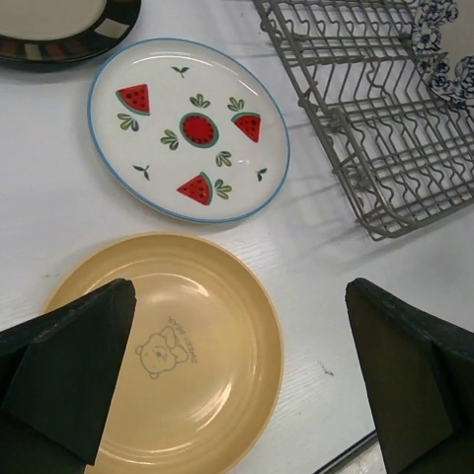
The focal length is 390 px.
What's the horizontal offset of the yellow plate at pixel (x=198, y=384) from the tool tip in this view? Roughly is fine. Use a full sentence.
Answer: In the left-right direction, the yellow plate at pixel (x=198, y=384) is displaced from the claw by 4 centimeters left.
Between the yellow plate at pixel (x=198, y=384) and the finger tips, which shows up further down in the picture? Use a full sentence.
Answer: The yellow plate at pixel (x=198, y=384) is further down in the picture.
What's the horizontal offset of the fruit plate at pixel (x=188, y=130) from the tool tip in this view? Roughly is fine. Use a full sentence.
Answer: In the left-right direction, the fruit plate at pixel (x=188, y=130) is displaced from the claw by 6 centimeters left.
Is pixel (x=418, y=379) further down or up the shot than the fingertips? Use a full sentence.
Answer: In the shot, pixel (x=418, y=379) appears further down.
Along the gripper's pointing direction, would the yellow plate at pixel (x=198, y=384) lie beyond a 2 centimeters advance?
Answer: Yes.
